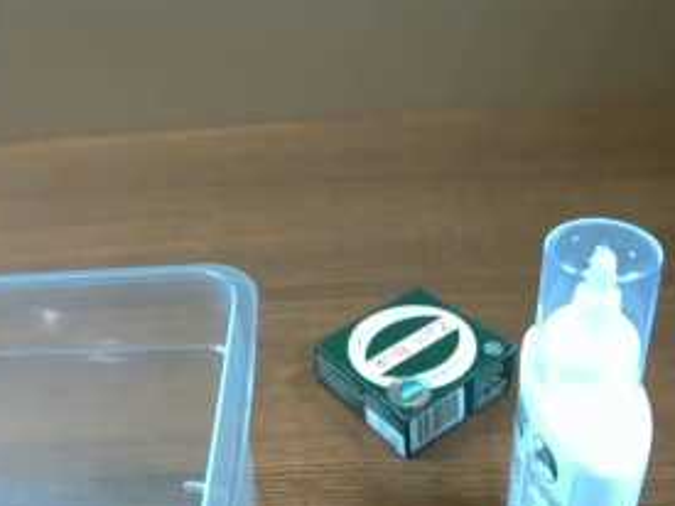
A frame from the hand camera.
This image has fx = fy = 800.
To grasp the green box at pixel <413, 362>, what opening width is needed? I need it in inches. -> Around 2.7 in across.
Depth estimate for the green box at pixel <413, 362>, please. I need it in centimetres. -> About 34.1 cm.
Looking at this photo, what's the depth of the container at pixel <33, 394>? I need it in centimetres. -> 38.2 cm or so.
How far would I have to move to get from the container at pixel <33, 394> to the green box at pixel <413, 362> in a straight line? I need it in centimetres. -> The distance is about 18.4 cm.
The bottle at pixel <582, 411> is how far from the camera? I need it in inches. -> It's about 8.4 in away.
